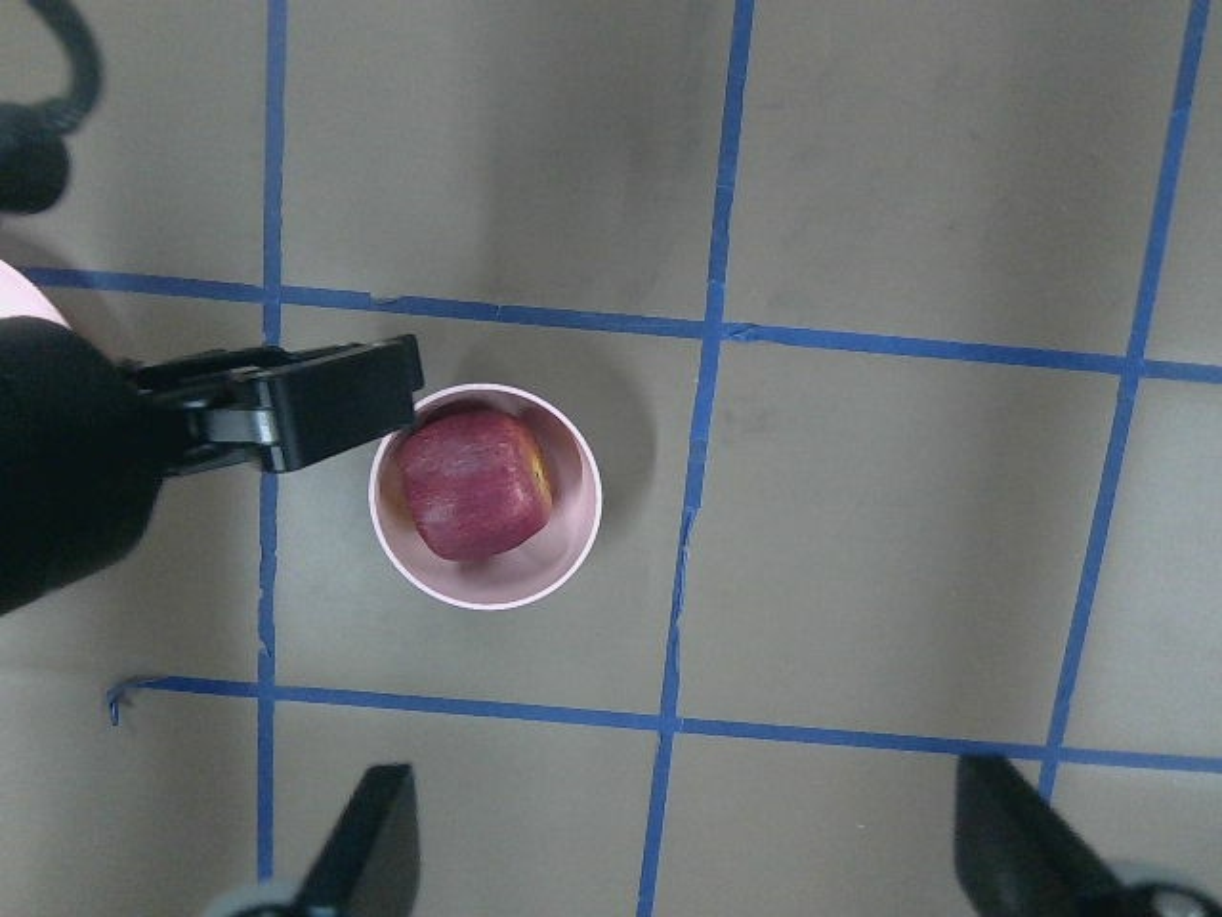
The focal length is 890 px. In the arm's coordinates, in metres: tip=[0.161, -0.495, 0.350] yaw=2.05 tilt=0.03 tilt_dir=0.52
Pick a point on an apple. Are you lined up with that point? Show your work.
Apple: at (478, 488)
Spot straight below the gripper: (639, 478)
Error right in the picture ≈ -0.083 m
Error up in the picture ≈ 0.007 m
Picture right, in the arm's axes = (cos(yaw), sin(yaw)) = (cos(2.05), sin(2.05)) = (-0.461, 0.887)
Picture up, in the arm's axes = (-sin(yaw), cos(yaw)) = (-0.887, -0.461)
Move = error right × picture right + error up × picture up = -0.083 × (-0.461, 0.887) + 0.007 × (-0.887, -0.461) = (0.032, -0.077) m
Target = tip + move = (0.161, -0.495) + (0.032, -0.077) = (0.193, -0.572) m
Distance to move = √(0.032² + (-0.077)²) = 0.083 m
Lined up (within 0.02 m)? 0.083 ≥ 0.02, so no
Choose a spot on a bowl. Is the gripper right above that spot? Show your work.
Bowl: at (524, 574)
Spot straight below the gripper: (639, 478)
Error right in the picture ≈ -0.066 m
Error up in the picture ≈ -0.046 m
Picture right, in the arm's axes = (cos(yaw), sin(yaw)) = (cos(2.05), sin(2.05)) = (-0.461, 0.887)
Picture up, in the arm's axes = (-sin(yaw), cos(yaw)) = (-0.887, -0.461)
Move = error right × picture right + error up × picture up = -0.066 × (-0.461, 0.887) + (-0.046) × (-0.887, -0.461) = (0.071, -0.037) m
Target = tip + move = (0.161, -0.495) + (0.071, -0.037) = (0.232, -0.532) m
Distance to move = √(0.071² + (-0.037)²) = 0.080 m
Lined up (within 0.02 m)? 0.080 ≥ 0.02, so no
